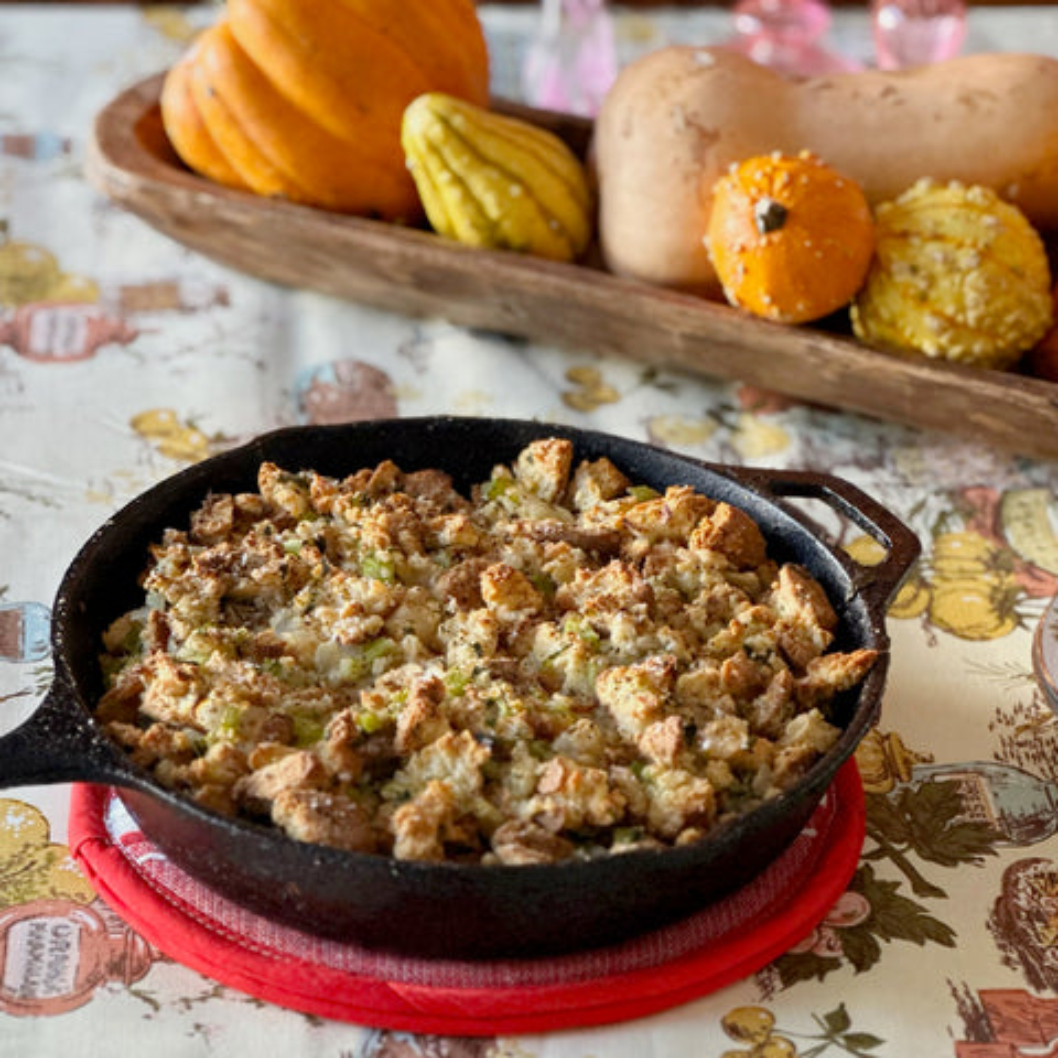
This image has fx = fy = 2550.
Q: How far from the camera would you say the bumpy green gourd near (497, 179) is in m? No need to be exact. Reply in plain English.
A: Close to 1.06 metres.
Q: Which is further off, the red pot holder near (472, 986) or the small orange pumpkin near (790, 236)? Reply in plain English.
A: The more distant is the small orange pumpkin.
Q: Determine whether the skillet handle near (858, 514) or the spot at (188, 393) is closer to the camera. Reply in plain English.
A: I'd say the skillet handle near (858, 514).
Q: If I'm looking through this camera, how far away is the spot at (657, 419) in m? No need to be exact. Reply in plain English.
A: Looks like 1.05 metres.
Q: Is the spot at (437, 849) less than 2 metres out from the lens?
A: yes
